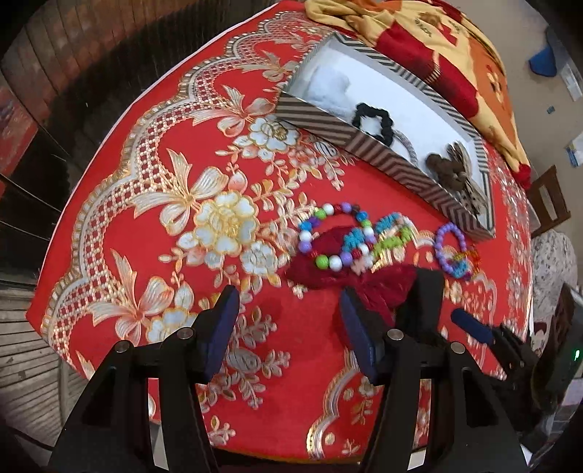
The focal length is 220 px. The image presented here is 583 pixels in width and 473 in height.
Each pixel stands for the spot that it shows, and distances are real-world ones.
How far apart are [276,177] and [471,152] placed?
388mm

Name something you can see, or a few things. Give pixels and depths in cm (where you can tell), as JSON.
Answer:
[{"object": "brown scrunchie", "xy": [450, 170], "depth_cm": 22.1}, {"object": "striped box", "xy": [383, 145], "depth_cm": 18.5}, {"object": "multicolour bead bracelet", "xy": [328, 233]}, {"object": "purple bead bracelet", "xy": [450, 247]}, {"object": "black scrunchie", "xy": [373, 121], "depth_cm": 24.1}, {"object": "dark red bow", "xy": [349, 276], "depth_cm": 16.9}]

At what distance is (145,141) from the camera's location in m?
0.173

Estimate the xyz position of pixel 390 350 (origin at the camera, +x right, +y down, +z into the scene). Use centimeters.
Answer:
(3.7, 4.1, 6.9)

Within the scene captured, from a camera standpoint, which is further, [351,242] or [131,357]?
[351,242]

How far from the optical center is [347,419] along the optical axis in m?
0.160

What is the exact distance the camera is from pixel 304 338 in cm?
17.0

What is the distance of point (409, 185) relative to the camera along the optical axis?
0.220 m

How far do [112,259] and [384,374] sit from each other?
0.664 feet

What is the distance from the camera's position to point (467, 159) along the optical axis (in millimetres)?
241

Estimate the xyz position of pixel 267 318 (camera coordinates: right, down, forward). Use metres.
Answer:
(-0.016, 0.062, 0.167)

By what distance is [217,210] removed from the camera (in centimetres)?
17.6

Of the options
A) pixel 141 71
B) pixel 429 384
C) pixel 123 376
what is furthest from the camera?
pixel 141 71

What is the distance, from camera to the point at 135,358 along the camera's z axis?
62mm

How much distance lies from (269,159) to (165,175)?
9.6 centimetres

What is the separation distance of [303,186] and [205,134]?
0.108 m

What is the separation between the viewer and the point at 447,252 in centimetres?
22.7
